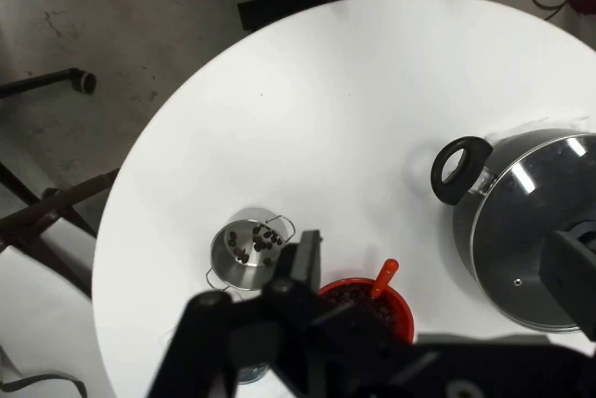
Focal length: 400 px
**Would cropping away the right half of the photo leave the black loop handle at (452, 188) in it?**
no

**If only the right half of the picture were kept, would the red handle at (390, 267) be cropped out?**
no

**To look directly at the black loop handle at (452, 188), should a person facing the camera head-on turn left or right?**
left

